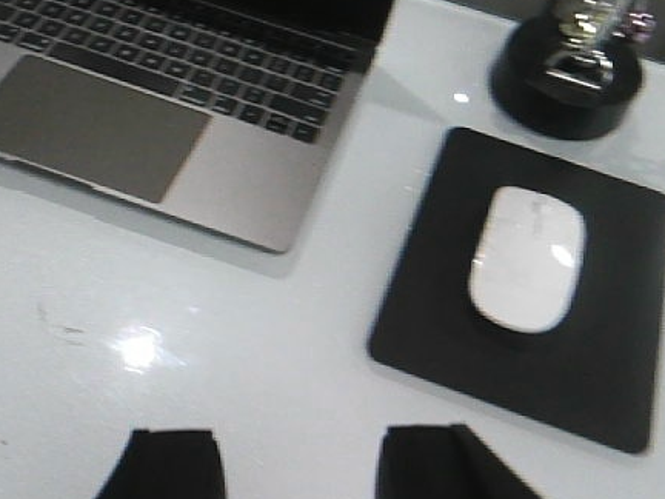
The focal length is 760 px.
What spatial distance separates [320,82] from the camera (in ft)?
1.77

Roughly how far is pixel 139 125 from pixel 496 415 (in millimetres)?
282

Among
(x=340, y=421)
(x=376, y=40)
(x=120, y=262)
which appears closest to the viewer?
(x=340, y=421)

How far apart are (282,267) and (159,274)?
0.07 metres

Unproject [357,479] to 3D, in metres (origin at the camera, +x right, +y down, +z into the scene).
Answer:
(0.013, 0.116, 0.379)

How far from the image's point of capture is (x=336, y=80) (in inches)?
21.41

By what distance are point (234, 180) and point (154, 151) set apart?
54 millimetres

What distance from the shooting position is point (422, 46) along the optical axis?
0.60m

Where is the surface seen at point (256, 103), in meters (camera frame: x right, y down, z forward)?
(-0.052, -0.098, 0.516)

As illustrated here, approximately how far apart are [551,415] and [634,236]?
156 mm

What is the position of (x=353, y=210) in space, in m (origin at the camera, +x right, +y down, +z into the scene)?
(0.013, -0.025, 0.487)

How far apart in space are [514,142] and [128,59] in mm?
276

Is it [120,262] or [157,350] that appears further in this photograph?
[120,262]

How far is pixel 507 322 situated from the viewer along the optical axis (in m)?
0.43

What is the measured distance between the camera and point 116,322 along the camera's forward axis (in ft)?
1.34

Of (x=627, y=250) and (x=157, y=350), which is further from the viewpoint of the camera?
(x=627, y=250)

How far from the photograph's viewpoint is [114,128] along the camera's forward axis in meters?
0.48

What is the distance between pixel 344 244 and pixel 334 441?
13.0 cm

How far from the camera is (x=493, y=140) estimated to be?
0.55m

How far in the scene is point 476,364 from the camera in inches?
16.97

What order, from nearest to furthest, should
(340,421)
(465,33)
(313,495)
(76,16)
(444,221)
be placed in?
(313,495) → (340,421) → (444,221) → (76,16) → (465,33)

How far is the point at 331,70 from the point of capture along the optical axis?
550 mm

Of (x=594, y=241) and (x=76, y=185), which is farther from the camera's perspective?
(x=594, y=241)
